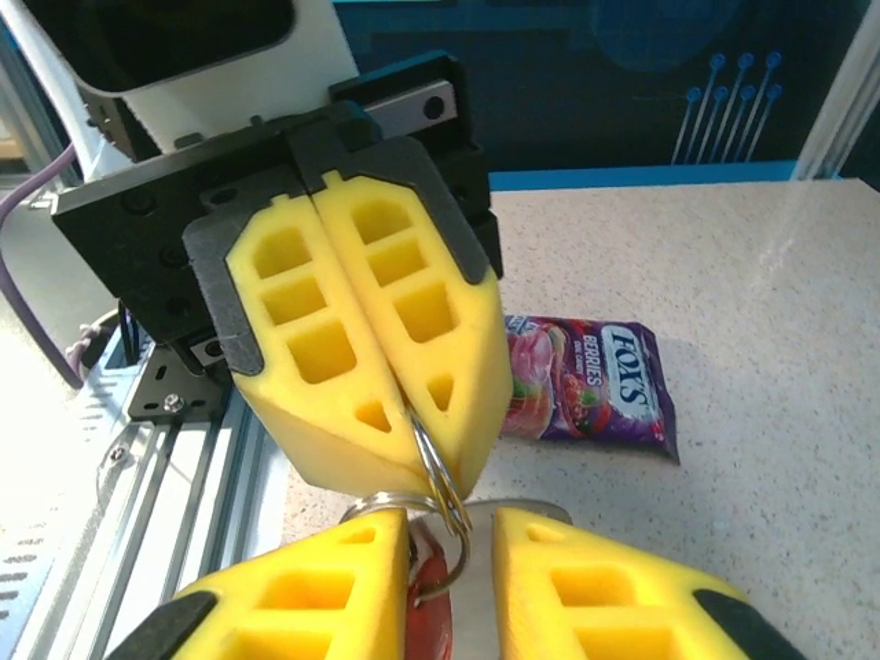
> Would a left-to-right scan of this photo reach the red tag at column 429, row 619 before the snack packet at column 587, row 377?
yes
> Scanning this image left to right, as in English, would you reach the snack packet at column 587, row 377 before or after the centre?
after
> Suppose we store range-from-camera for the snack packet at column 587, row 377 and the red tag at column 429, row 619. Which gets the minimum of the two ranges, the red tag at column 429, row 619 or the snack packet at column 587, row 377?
the red tag
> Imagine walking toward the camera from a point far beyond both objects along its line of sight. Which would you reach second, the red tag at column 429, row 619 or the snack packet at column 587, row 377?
the red tag
